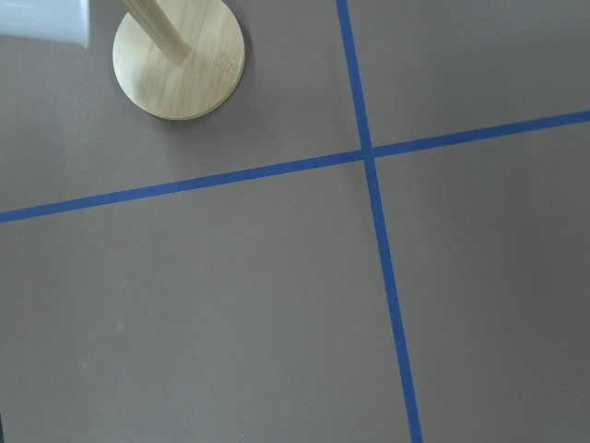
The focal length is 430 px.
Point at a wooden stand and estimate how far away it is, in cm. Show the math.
Position in the image: (179, 55)
Endpoints: (113, 59), (243, 59)
Apparent size = 243 - 113 = 130 px
Real size: about 12.5 cm
Distance from the camera = focal length * real size / apparent size = 430 * 12.5 / 130 = 41.3 cm
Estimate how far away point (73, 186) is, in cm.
41.9
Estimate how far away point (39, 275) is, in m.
0.420
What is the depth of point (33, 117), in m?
0.424
